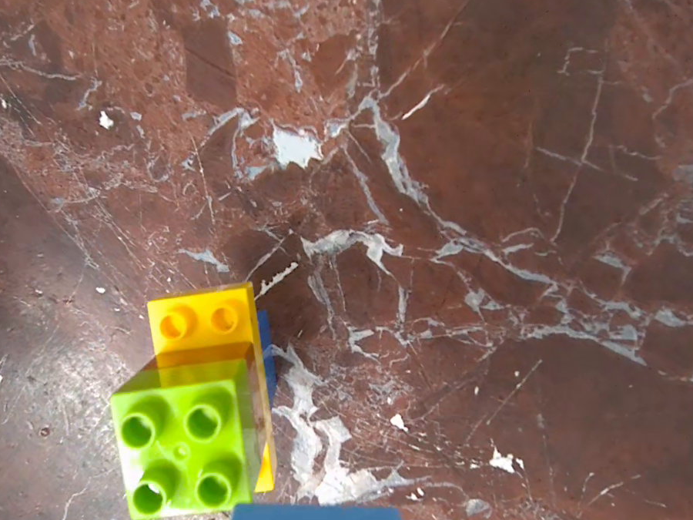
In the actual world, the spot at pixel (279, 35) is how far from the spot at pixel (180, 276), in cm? 10.1
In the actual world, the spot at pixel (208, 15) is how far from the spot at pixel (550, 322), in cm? 18.6
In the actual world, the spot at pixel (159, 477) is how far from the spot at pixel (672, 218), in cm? 22.2
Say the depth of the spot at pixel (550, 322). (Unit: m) 0.230
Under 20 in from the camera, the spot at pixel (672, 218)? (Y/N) Y
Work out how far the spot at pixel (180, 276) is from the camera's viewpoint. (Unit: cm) 21.7
